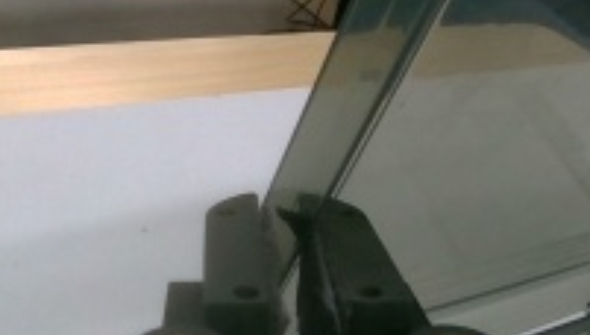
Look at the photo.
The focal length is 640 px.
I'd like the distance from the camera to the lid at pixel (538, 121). It's 14.3 centimetres away.
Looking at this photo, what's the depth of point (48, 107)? 33.8 centimetres, roughly.
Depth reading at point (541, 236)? I'd say 20.1 centimetres.
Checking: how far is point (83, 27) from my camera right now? Close to 159.1 centimetres.
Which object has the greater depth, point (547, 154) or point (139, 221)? My answer is point (139, 221).
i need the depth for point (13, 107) I'd estimate 32.9 centimetres.
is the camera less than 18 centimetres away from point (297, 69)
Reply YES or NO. NO
